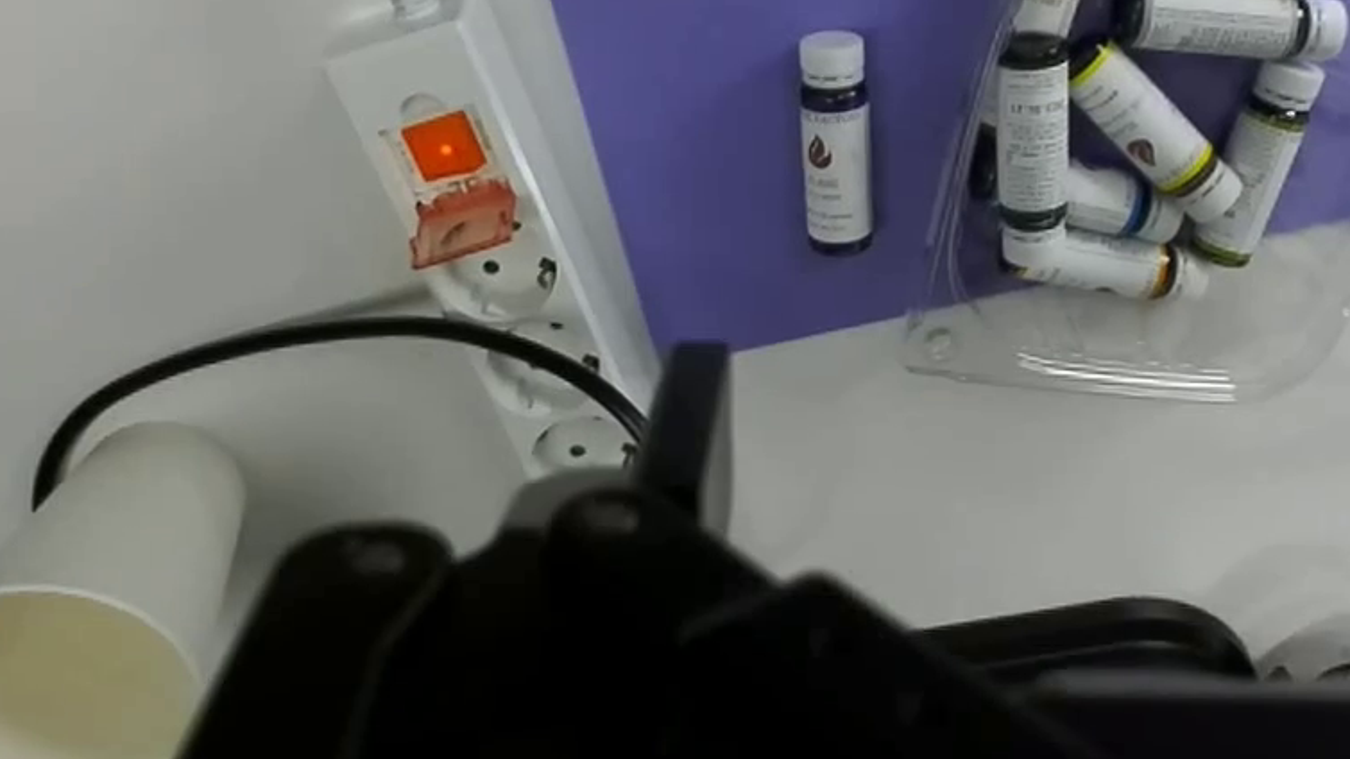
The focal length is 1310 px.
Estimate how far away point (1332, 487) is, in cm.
58.5
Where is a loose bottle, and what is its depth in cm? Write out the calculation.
Pixel: (840, 140)
Edges: (830, 30), (840, 249)
Span in pixels = sqrt((840 - 830)^2 + (249 - 30)^2) = 219 px
Physical span ≈ 7.8 cm
Depth = focal length * physical span / span in pixels = 1310 * 7.8 / 219 = 46.7 cm
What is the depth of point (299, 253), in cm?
47.2
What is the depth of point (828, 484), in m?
0.548
